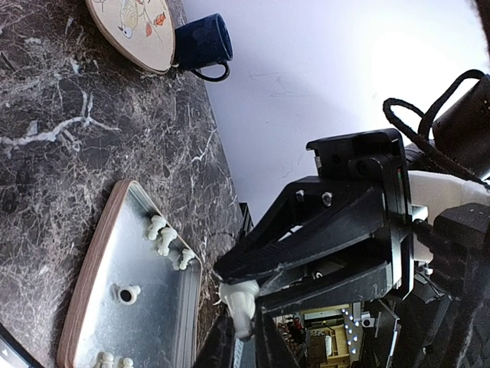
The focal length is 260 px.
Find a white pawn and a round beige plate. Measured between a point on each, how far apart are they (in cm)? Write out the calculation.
White pawn: pixel (158, 222), depth ≈ 25.2 cm
Round beige plate: pixel (136, 26), depth ≈ 26.0 cm
Gap in the image plane ≈ 23.1 cm
Depth gap = 26.0 - 25.2 = 0.8 cm
Total distance = sqrt(gap in the image plane^2 + depth gap^2) = sqrt(23.1^2 + 0.8^2) = 23.1 cm
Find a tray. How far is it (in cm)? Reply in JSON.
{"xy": [151, 331], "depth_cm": 21.2}
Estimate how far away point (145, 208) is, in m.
0.248
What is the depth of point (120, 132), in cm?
23.3
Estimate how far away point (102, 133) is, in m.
0.206
